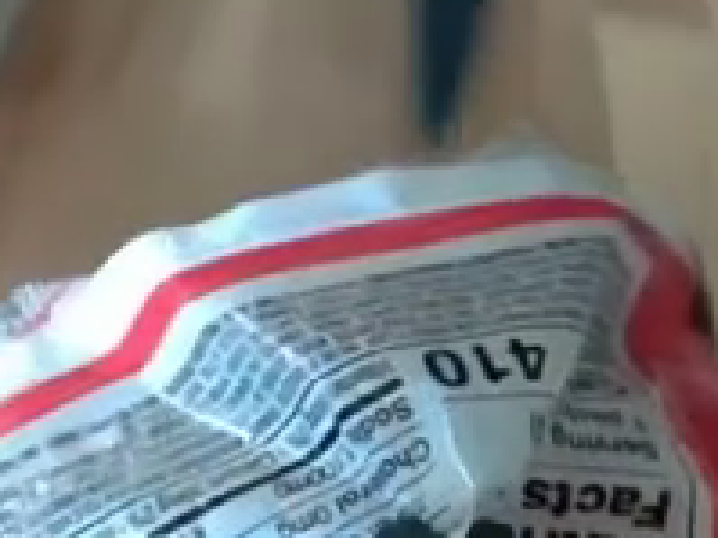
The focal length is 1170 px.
Quick sanity check: point (294, 370) more than 0.059 meters out from the camera?
Yes.
What's the range from the camera to point (676, 500)? Report lengths in metres. Leave out the unit.
0.112
Distance of point (506, 359) from the lens? Report lengths in metres. Leave out the unit.
0.116
Estimate the camera's range to point (326, 139). Report lengths in metres. Leave out the unit.
0.278
What's the spatial distance between point (66, 196) and point (19, 55)? Report lengths in metres. Leave out the unit.
0.054
